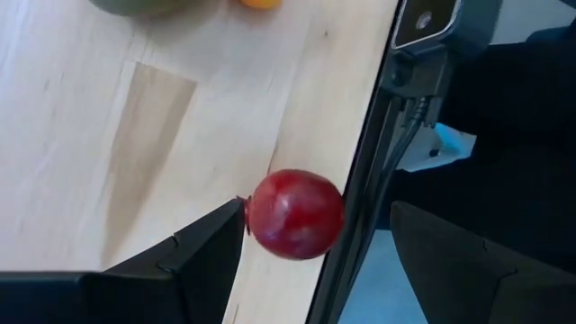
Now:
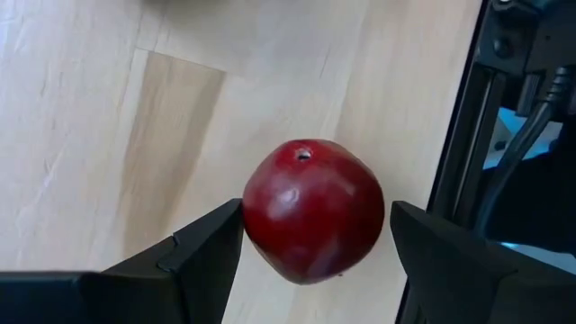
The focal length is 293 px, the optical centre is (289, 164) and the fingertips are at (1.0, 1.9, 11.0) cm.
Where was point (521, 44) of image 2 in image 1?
[408, 77]
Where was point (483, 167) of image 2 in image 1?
[383, 167]
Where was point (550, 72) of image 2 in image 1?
[417, 99]
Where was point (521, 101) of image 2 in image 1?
[403, 117]
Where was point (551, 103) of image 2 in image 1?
[417, 120]
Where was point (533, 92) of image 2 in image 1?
[409, 111]
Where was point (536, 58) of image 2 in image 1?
[411, 89]
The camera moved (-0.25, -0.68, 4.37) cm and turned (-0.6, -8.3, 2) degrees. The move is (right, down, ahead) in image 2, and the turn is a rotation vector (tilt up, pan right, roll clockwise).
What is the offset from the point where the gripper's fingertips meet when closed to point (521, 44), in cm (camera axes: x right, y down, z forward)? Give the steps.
Same point in image 1: (408, 77)
Lens distortion: small
Without the rotation = (408, 77) rotated by (0.6, 8.3, -2) degrees = (458, 62)
Shift in x = 458 − 521 = -63 px
Pixels from centre = 458 − 289 = 169 px
Depth = (focal length × move right − pixels from centre × move ahead) ÷ shift = (293 × (-0.25) − 169 × 4.37) ÷ (-63) = (-73.25 − 738.53) ÷ (-63) = -811.78 ÷ (-63) = 12.9 cm
Right of the camera ≈ 10.4 cm
Down from the camera ≈ -5.4 cm
Offset = (right, down, depth) − fingertips = (10.4, -5.4, 12.9) − (1.0, 1.9, 11.0) = (9.4, -7.3, 1.9) cm
Between the fingers? no
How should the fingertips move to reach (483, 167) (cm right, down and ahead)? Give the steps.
Same point in image 1: (383, 167)
Lens distortion: small
Without the rotation = (383, 167) rotated by (0.6, 8.3, -2) degrees = (432, 160)
Shift in x = 432 − 483 = -51 px
Pixels from centre = 432 − 289 = 143 px
Depth = (focal length × move right − pixels from centre × move ahead) ÷ shift = (293 × (-0.25) − 143 × 4.37) ÷ (-51) = (-73.25 − 624.91) ÷ (-51) = -698.16 ÷ (-51) = 13.7 cm
Right of the camera = (x − centre x) × depth ÷ focal length = (483 − 289) × 13.7 ÷ 293 = 9.1 cm
Down from the camera = (y − centre y) × depth ÷ focal length = (167 − 164) × 13.7 ÷ 293 = 0.1 cm
Offset = (right, down, depth) − fingertips = (9.1, 0.1, 13.7) − (1.0, 1.9, 11.0) = (8.1, -1.8, 2.7) cm
Between the fingers? no
